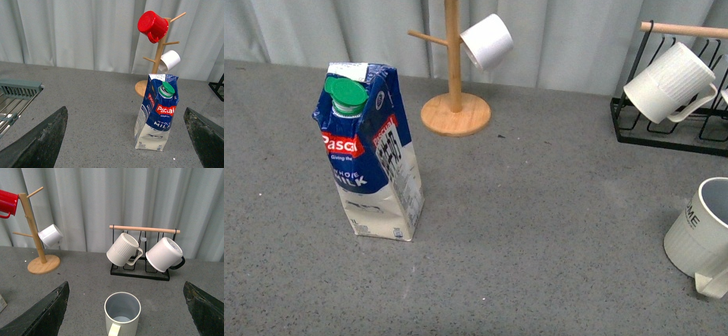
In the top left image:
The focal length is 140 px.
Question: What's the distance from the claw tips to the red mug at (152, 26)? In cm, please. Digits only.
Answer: 36

